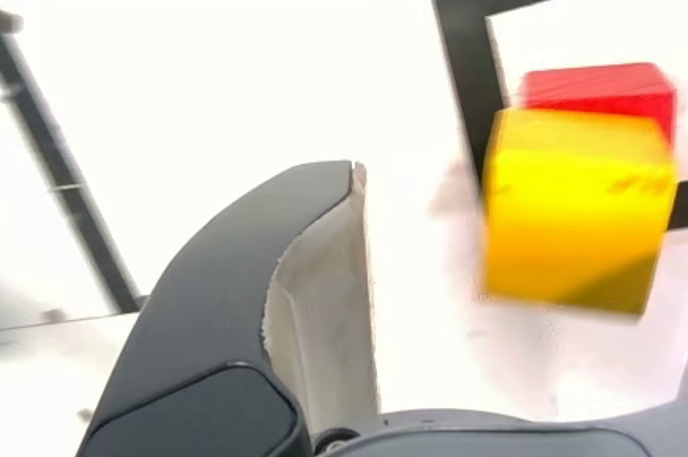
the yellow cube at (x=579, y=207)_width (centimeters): 4.0
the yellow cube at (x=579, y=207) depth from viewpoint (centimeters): 14.1
